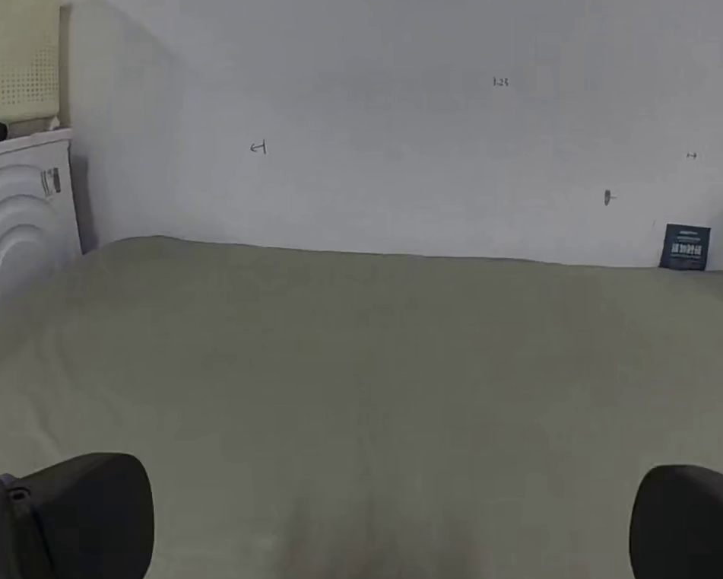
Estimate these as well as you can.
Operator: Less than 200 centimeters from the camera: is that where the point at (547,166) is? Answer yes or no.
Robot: yes
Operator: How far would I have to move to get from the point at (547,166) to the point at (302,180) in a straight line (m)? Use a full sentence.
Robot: The point at (302,180) lies at a distance from the point at (547,166) of about 0.660 meters.
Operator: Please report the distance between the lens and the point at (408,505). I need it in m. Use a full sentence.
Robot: Relative to the camera, the point at (408,505) sits at a depth of 0.391 meters.
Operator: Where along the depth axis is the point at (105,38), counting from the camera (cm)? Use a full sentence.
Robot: The point at (105,38) appears at a camera distance of 104.1 centimeters.
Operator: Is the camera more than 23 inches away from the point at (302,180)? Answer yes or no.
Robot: yes
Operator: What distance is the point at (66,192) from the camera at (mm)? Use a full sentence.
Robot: Measured from the camera, the point at (66,192) is 1076 millimeters away.
